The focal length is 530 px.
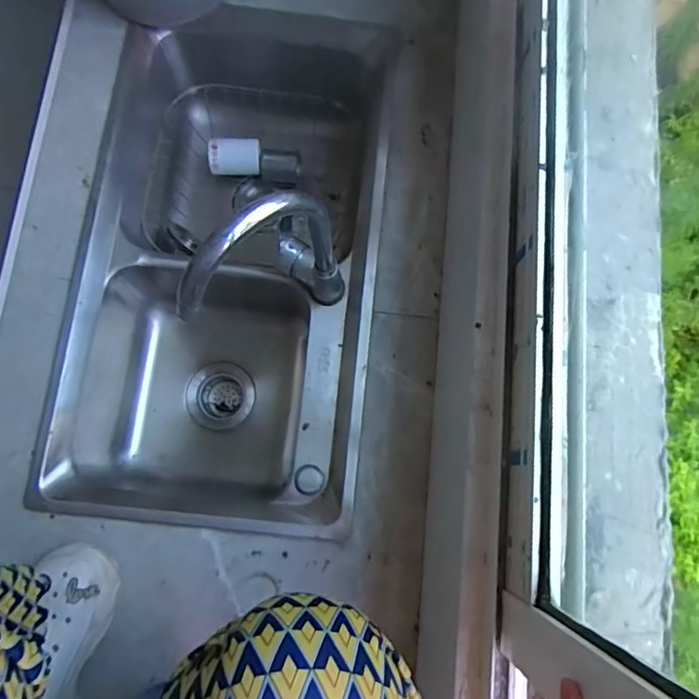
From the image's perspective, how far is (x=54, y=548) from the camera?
65.5cm

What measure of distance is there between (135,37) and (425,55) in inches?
17.32

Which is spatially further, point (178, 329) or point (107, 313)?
point (178, 329)

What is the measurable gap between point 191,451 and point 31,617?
17.27 inches

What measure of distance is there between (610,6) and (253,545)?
751mm

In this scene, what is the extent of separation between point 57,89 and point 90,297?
0.33 m

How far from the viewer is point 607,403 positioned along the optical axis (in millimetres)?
497

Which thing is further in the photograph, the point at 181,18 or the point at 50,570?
the point at 181,18

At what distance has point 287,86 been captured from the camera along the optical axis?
931 millimetres

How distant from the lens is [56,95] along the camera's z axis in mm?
799

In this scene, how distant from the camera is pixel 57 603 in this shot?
575 millimetres

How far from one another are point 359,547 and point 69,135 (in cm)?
71.5

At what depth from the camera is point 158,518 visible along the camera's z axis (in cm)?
66.6

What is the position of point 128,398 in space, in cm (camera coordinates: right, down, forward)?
(-34.8, 7.8, 84.4)

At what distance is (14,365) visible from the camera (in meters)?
0.70

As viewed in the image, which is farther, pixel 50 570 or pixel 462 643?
pixel 50 570

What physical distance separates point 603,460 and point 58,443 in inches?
25.27

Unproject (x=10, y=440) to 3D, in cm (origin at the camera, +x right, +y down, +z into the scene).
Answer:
(-42.4, 11.5, 67.2)

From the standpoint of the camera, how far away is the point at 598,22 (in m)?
0.59

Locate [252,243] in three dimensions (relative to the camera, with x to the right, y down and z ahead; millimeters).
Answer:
(-159, -173, 883)

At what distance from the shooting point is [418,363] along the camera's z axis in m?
0.71

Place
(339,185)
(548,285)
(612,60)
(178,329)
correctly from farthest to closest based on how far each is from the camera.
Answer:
(339,185)
(178,329)
(612,60)
(548,285)

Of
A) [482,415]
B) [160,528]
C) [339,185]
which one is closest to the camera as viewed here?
[482,415]
